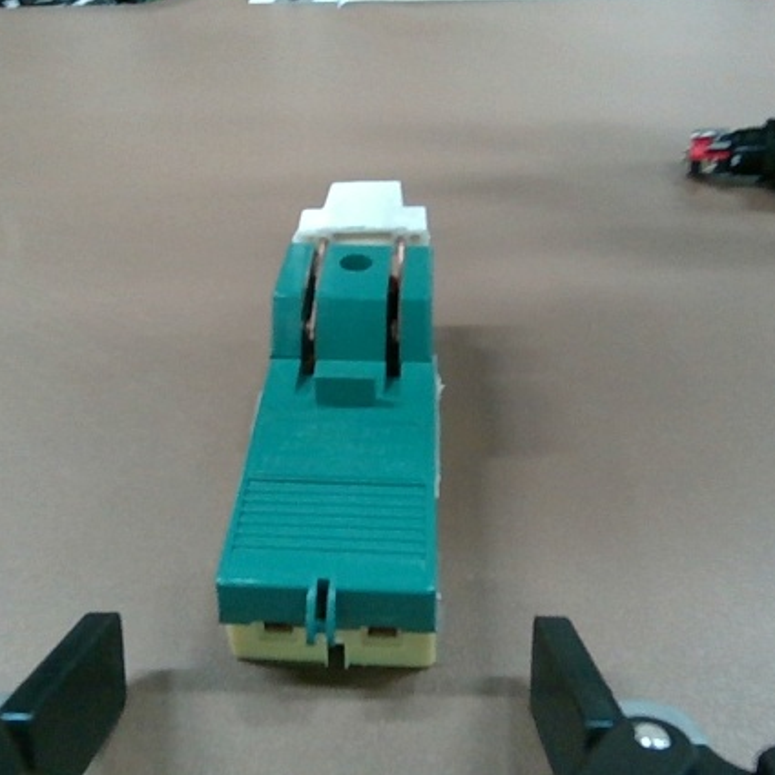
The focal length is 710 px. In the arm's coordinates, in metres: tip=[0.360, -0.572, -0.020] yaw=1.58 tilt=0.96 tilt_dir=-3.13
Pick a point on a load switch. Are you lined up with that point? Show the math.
Load switch: pixel (338, 478)
Spot straight below the gripper: (326, 659)
Error right in the image ≈ 0.004 m
Error up in the image ≈ 0.020 m
Image right, in the arm's axes = (cos(yaw), sin(yaw)) = (cos(1.58), sin(1.58)) = (-0.009, 1.000)
Image up, in the arm's axes = (-sin(yaw), cos(yaw)) = (-1.000, -0.009)
Move = error right * image right + error up * image up = 0.004 * (-0.009, 1.000) + 0.020 * (-1.000, -0.009) = (-0.020, 0.004) m
Target = tip + move = (0.360, -0.572) + (-0.020, 0.004) = (0.340, -0.568) m
Distance to move = sqrt((-0.020)^2 + 0.004^2) = 0.02040 m
Lined up (within 0.02 m)? 0.02040 >= 0.02, so no
